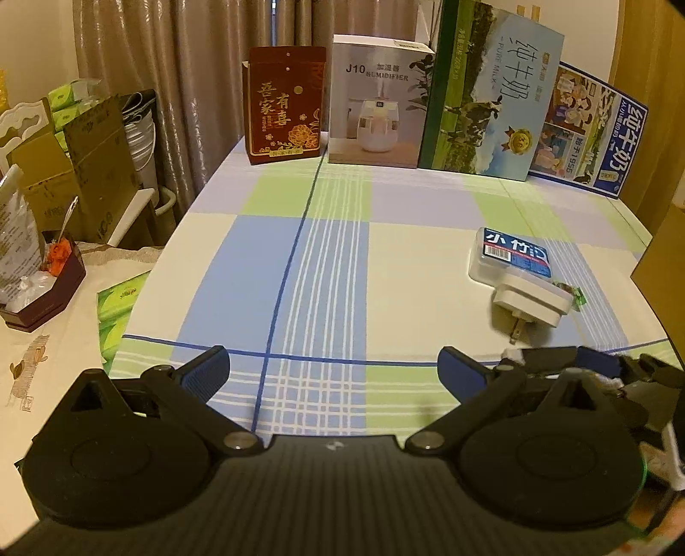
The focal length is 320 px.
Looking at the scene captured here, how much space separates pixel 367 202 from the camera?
373 mm

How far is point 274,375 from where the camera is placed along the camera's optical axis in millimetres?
210

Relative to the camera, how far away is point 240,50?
1.011 meters

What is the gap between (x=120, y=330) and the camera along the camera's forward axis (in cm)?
41.7

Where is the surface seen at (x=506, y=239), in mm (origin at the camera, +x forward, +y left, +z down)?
(285, -171, -32)

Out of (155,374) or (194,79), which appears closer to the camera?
(155,374)

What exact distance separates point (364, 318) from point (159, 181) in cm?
140.6

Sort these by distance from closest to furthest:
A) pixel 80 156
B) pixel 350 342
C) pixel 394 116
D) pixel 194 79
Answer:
pixel 350 342
pixel 394 116
pixel 80 156
pixel 194 79

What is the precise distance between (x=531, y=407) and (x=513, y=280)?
0.527ft

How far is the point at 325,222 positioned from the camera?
1.116 feet

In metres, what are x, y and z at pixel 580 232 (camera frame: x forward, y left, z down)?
(0.361, -0.357, -0.055)

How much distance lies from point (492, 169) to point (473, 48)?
196 millimetres

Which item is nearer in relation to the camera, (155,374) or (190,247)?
(155,374)

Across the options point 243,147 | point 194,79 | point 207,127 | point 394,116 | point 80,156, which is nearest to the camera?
point 394,116

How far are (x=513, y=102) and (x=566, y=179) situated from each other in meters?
0.222

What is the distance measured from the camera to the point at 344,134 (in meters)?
0.412

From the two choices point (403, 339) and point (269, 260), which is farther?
point (269, 260)

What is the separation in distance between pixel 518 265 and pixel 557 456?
0.249 metres

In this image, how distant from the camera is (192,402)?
0.073 m

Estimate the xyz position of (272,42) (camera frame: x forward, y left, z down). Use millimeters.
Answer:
(993, 240, -886)

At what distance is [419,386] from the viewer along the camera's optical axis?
208 mm

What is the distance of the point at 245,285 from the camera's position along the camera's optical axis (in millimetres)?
268

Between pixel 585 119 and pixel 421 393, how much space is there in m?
0.550
